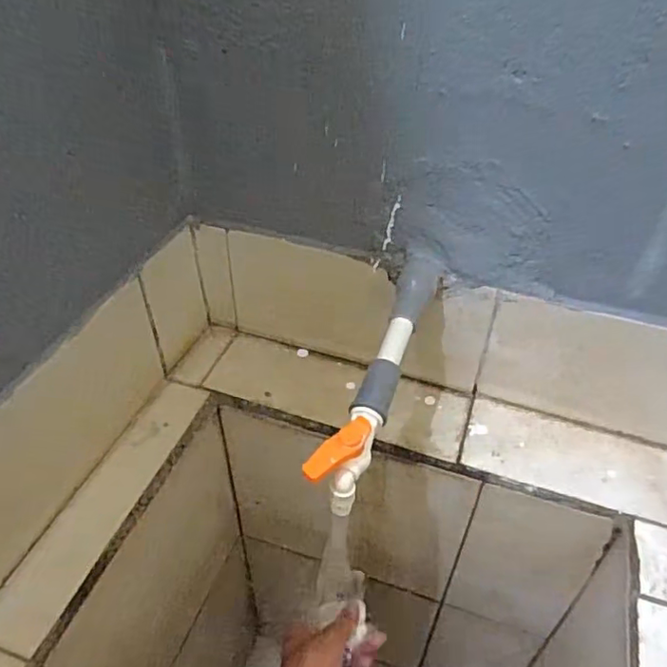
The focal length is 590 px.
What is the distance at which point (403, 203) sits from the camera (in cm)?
57.2

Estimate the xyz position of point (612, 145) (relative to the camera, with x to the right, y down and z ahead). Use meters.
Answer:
(0.223, -0.150, 0.469)

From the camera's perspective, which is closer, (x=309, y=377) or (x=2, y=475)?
(x=2, y=475)

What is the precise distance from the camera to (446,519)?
0.67m

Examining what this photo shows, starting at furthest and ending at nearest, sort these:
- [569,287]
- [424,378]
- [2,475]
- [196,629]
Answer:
[196,629] > [424,378] > [569,287] > [2,475]

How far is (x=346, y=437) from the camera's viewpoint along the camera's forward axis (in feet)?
1.46

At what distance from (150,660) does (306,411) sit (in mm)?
364

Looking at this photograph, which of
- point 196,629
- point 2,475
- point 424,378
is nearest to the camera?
point 2,475

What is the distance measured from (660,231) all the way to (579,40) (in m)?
0.17

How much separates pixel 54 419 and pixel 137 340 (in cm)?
12.0

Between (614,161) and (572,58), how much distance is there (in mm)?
90

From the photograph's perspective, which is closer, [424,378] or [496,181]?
[496,181]

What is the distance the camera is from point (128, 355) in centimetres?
61.0

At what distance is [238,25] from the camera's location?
1.714ft

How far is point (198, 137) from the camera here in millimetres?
598

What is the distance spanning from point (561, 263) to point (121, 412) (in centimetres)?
46.7

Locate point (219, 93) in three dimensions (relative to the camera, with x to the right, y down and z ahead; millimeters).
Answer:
(-110, -231, 565)

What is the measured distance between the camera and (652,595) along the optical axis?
1.685ft

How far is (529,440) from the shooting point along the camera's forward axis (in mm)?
639

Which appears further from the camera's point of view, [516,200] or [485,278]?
[485,278]

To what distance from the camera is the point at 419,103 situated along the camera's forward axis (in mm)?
508

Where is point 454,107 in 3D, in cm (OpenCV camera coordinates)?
(10.2, -19.1, 49.7)

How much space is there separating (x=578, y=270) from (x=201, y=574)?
1.959 feet
